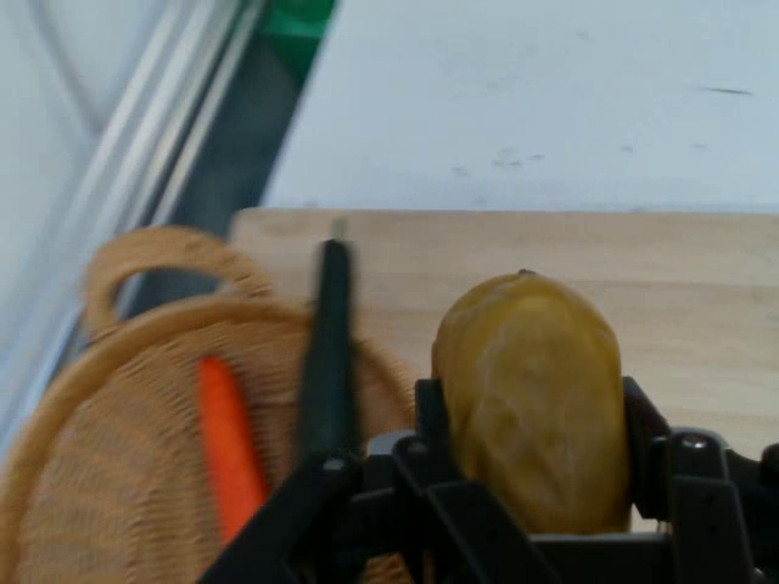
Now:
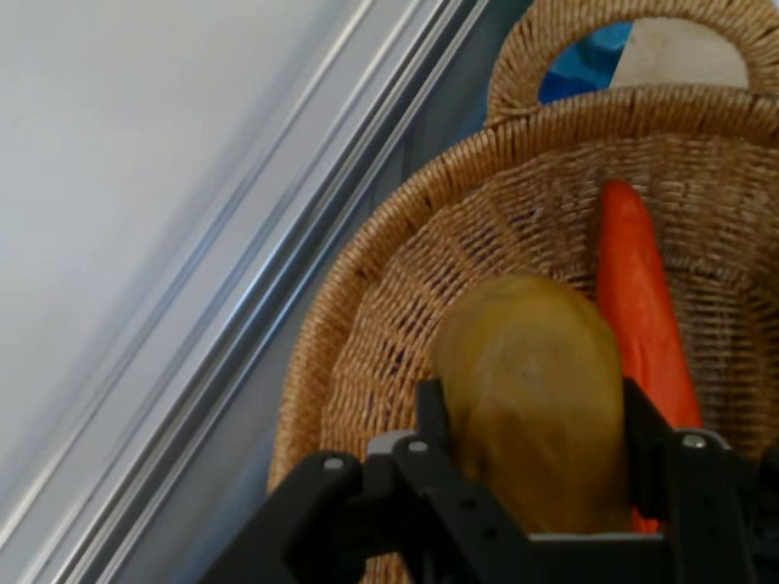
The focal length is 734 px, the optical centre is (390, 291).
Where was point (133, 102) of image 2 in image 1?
out of view
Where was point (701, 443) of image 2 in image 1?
on the gripper
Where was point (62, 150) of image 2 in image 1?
out of view
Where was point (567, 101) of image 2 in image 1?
[139, 317]
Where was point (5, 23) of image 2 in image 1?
out of view
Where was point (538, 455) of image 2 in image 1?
moved
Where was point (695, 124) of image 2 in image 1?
[231, 315]
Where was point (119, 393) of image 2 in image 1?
out of view
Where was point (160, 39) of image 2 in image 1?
out of view
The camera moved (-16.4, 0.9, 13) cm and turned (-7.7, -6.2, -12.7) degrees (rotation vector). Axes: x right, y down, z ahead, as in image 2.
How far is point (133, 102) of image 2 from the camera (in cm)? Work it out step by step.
In image 1: out of view, so can't triangulate
Depth ~ 45.0 cm
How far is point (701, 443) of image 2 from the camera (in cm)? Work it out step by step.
In image 1: it moves with the camera, so can't triangulate
Depth ~ 13.1 cm
